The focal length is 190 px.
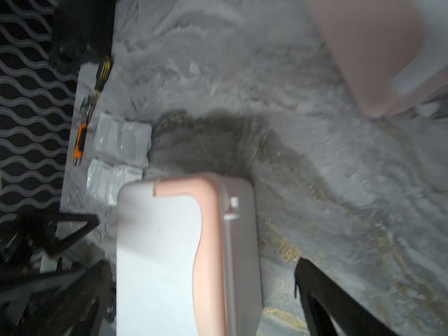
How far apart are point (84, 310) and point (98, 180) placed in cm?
49.3

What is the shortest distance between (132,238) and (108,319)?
34.2cm

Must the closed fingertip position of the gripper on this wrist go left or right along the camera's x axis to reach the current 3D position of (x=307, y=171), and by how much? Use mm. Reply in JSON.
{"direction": "right", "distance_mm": 132}

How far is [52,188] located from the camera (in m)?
0.595

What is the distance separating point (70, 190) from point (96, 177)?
13.3cm

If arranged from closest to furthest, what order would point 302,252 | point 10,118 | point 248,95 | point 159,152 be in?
1. point 302,252
2. point 248,95
3. point 159,152
4. point 10,118

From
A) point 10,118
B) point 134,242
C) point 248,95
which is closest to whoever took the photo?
point 134,242

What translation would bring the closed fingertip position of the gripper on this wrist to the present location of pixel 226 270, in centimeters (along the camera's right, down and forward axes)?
(1.0, 4.8, 9.8)

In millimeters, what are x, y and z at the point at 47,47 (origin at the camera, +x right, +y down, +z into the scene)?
(-560, -356, 534)

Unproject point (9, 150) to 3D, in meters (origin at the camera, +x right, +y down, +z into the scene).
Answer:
(-0.627, -0.047, 0.487)

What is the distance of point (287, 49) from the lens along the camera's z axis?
317 millimetres

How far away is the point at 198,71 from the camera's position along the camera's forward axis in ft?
1.245

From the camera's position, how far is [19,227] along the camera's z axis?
8.05 inches

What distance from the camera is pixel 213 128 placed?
0.359m

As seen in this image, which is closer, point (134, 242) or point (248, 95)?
point (134, 242)

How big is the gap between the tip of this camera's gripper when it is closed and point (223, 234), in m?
0.100

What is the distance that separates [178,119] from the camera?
391mm

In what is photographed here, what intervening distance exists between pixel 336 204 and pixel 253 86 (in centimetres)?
21.5

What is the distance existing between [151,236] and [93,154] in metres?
0.413

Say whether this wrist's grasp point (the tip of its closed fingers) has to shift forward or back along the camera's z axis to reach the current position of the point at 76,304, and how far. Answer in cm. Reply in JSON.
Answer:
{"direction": "back", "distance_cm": 2.9}

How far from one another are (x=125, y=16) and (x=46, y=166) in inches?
20.04

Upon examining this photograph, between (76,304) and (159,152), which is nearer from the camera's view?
(76,304)

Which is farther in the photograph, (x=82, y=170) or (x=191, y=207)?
(x=82, y=170)

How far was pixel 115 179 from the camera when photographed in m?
0.452

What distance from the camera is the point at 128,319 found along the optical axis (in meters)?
0.223

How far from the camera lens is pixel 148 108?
426mm

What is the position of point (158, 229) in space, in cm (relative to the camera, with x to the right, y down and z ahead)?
(-7.5, 6.5, 20.8)
